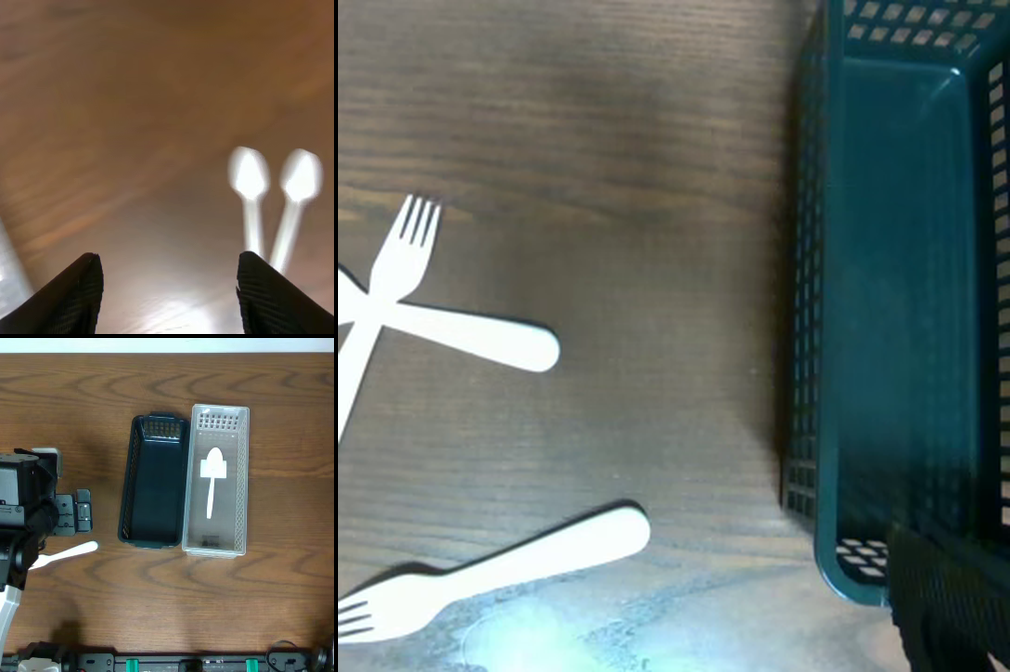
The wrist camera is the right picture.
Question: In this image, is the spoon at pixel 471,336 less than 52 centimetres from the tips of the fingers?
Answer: Yes.

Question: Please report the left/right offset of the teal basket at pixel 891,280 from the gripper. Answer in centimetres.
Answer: right by 16.1

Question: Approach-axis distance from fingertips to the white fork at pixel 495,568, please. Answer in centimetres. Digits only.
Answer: 14.7

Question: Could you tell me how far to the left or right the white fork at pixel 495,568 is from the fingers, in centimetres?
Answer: left by 4.9

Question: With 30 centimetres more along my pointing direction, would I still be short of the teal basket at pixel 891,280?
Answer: No.

